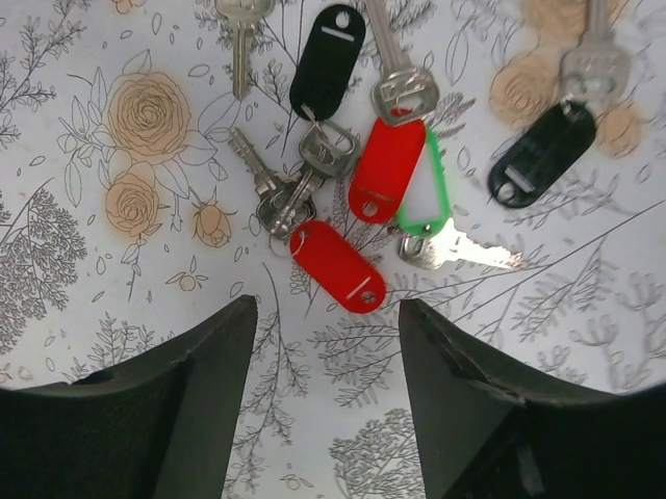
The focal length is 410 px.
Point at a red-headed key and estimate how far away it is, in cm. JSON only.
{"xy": [393, 148], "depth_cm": 16.3}
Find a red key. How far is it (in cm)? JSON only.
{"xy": [319, 250], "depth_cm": 17.4}
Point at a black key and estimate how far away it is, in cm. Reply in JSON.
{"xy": [563, 134], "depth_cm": 15.8}
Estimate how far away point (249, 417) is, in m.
0.19
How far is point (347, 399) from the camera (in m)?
0.19
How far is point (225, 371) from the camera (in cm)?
10.8
